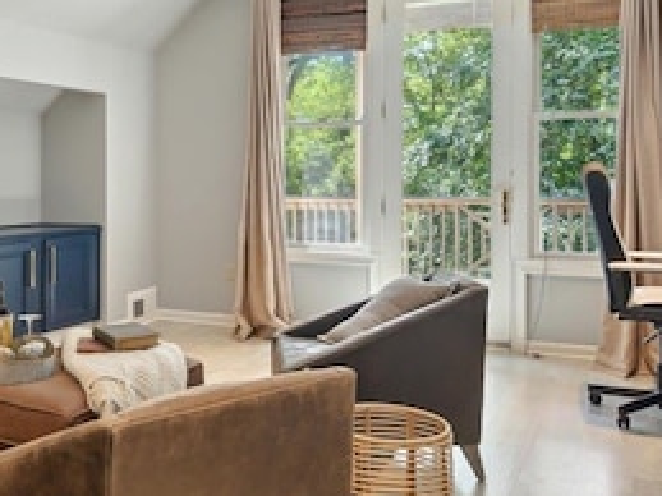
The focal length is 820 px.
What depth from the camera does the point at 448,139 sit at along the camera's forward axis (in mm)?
5688

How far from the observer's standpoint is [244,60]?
6.13m

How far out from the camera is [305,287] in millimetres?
6196

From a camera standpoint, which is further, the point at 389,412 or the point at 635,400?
the point at 635,400

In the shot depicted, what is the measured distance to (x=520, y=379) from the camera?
4981 mm

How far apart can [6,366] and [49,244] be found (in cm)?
280

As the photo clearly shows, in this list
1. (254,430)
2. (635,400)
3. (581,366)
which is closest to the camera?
(254,430)

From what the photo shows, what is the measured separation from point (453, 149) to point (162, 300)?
2606 mm

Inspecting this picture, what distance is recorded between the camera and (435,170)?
5.75 m

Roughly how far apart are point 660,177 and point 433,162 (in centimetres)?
139

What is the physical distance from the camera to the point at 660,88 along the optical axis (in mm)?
5045

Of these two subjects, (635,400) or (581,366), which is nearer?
(635,400)

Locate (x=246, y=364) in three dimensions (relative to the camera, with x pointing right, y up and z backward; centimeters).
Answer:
(-55, -72, -522)

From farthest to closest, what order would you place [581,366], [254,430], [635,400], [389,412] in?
[581,366] > [635,400] > [389,412] > [254,430]

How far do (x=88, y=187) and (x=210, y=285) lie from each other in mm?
1229

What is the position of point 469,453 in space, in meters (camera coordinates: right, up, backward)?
(0.51, -0.78, -3.35)

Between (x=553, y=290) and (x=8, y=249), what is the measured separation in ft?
11.5

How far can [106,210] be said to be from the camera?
19.4ft

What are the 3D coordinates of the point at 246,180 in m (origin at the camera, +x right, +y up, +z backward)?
(-0.64, 0.51, -5.98)

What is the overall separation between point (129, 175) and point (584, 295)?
331 cm

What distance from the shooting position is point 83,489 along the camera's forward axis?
1.35 metres

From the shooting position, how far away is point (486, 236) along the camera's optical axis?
567 centimetres

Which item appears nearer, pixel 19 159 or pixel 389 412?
pixel 389 412
